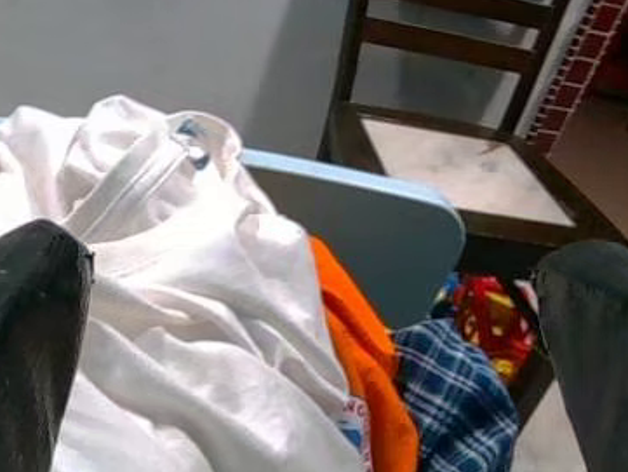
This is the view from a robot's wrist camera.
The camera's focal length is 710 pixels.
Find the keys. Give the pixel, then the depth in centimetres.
Keys not visible
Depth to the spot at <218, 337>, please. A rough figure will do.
About 27 centimetres
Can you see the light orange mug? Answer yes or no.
No
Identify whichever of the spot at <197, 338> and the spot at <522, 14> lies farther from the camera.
The spot at <522, 14>
